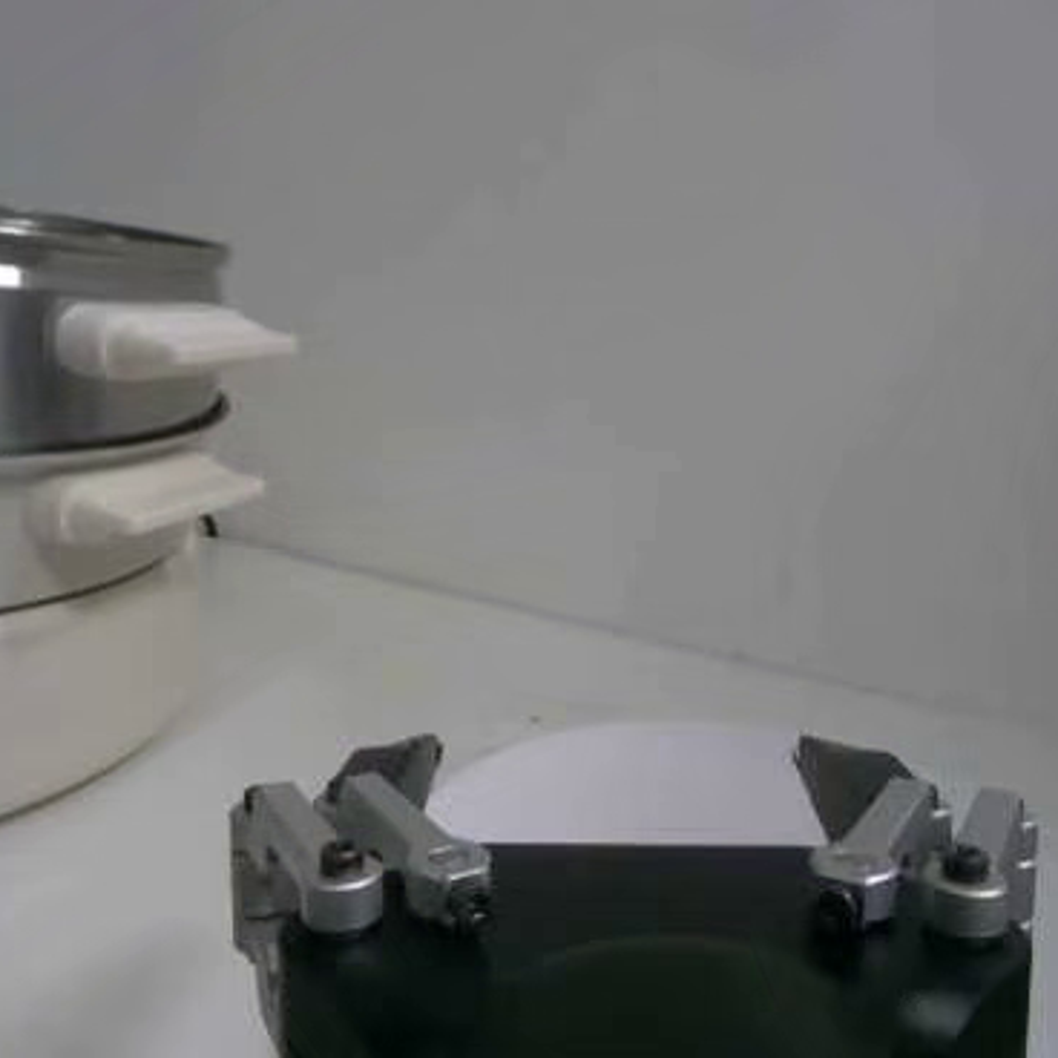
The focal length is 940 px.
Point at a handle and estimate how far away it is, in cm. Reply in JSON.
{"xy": [122, 340], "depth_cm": 31.1}
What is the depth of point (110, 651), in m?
0.377
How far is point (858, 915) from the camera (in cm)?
14.8
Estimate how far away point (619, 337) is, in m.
0.599
